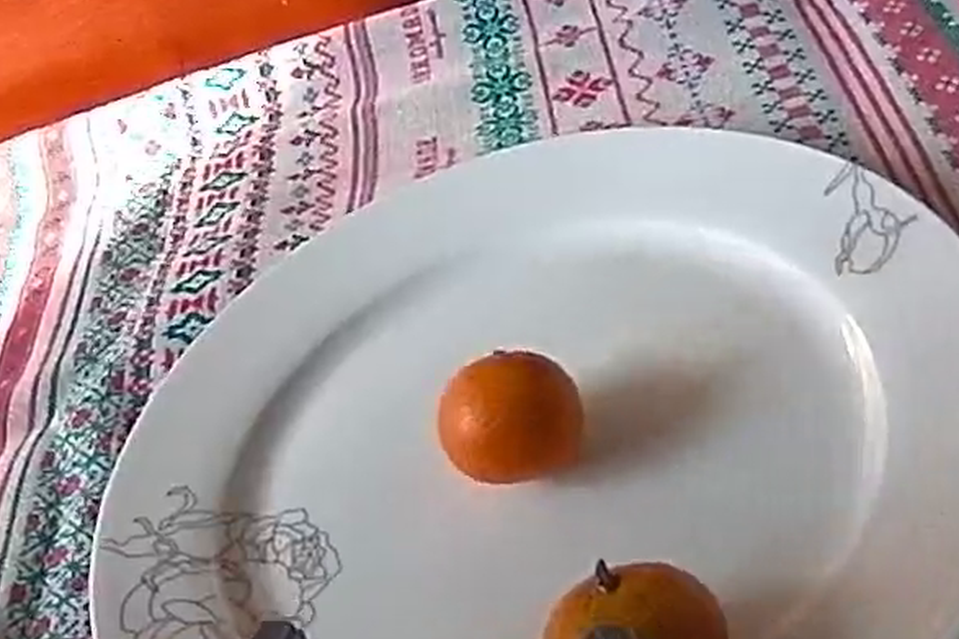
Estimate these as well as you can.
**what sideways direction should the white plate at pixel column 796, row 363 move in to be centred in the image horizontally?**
left

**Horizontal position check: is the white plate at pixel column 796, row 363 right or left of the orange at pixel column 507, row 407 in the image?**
right

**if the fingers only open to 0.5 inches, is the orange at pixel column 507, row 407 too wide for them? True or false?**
true

